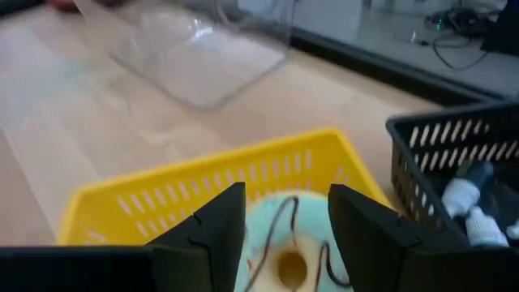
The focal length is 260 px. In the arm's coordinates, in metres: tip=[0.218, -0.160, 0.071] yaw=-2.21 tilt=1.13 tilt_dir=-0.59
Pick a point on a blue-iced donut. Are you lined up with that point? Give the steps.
Blue-iced donut: at (289, 227)
Spot straight below the gripper: (289, 228)
Gap right in the image ≈ 0.000 m
Gap up in the image ≈ 0.000 m
Image right, in the arm's axes = (cos(yaw), sin(yaw)) = (cos(-2.21), sin(-2.21)) = (-0.597, -0.803)
Image up, in the arm's axes = (-sin(yaw), cos(yaw)) = (0.803, -0.597)
Move = gap right · image right + gap up · image up = 0.000 · (-0.597, -0.803) + 0.000 · (0.803, -0.597) = (0.000, 0.000) m
Target = tip + move = (0.218, -0.160) + (0.000, 0.000) = (0.218, -0.160) m
Length of the move = √(0.000² + 0.000²) = 0.000 m
Lined up (within 0.02 m)? 0.000 < 0.02, so yes
